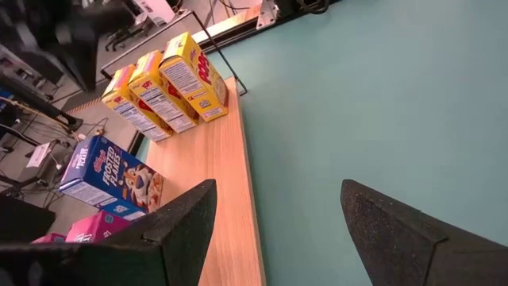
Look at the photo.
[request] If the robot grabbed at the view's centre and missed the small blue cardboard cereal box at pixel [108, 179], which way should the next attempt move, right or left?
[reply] left
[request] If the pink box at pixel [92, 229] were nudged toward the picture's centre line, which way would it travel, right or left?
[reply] right
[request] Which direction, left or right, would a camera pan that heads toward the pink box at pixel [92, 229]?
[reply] left
